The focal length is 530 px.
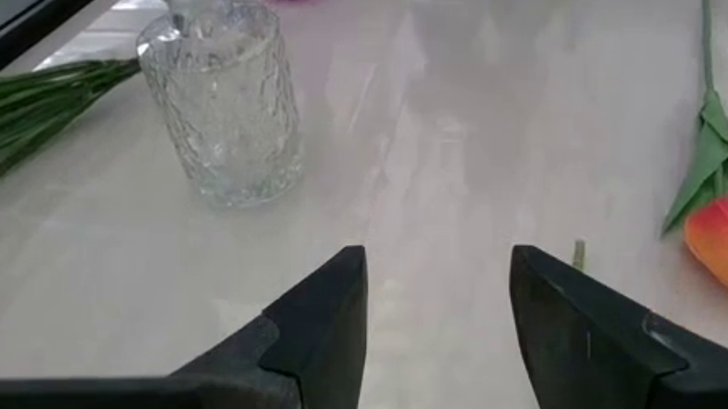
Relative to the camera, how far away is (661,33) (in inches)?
14.21

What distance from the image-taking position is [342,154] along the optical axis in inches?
11.63

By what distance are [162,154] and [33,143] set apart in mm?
75

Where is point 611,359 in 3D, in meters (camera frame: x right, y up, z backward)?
(0.031, -0.019, -0.066)

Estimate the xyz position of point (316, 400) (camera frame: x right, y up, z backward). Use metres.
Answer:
(-0.006, -0.024, -0.067)

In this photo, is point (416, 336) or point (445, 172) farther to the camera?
point (445, 172)

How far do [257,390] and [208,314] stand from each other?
0.636ft

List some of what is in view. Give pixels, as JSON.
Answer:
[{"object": "clear glass vase", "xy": [224, 94]}]

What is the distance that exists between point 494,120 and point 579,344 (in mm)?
248

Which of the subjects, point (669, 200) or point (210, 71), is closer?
point (210, 71)

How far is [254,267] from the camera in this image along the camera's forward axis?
0.810 ft

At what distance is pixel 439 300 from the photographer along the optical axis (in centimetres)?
22.7

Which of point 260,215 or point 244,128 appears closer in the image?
point 244,128

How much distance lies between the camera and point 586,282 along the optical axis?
0.085m

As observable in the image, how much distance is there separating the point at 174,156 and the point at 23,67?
0.559 feet

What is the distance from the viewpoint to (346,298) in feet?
0.270

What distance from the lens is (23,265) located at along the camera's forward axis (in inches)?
10.15

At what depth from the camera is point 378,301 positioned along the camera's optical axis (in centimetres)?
22.9
